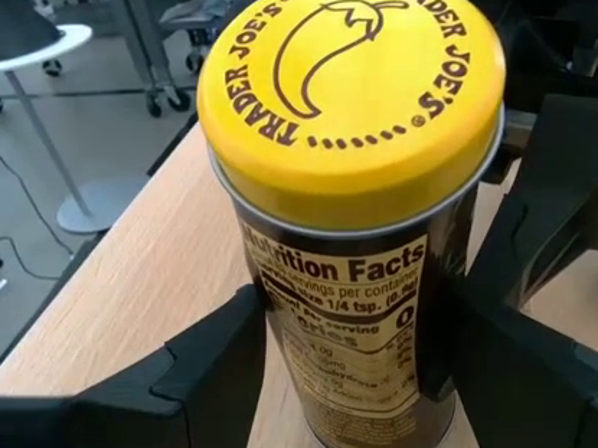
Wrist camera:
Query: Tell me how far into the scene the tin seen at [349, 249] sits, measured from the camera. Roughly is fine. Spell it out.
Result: seven centimetres
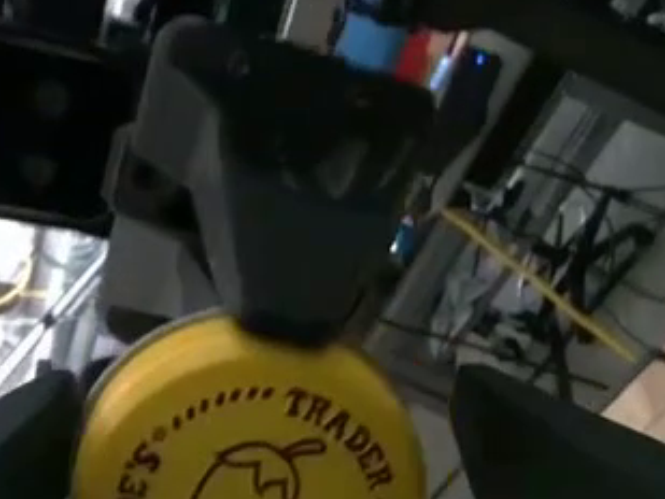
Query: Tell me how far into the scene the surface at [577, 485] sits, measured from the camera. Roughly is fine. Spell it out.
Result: eight centimetres
